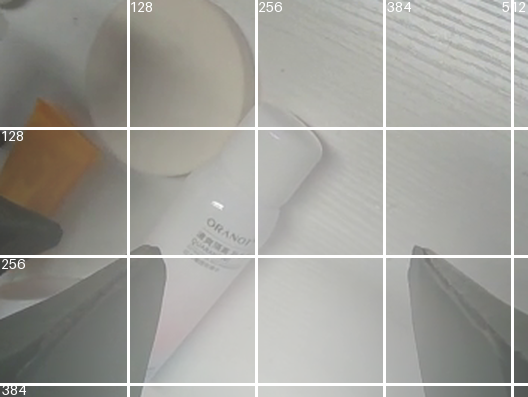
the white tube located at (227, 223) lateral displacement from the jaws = 2.8 centimeters left
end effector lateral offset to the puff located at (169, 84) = 6.1 centimeters left
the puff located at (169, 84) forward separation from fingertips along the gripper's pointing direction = 13.0 centimeters
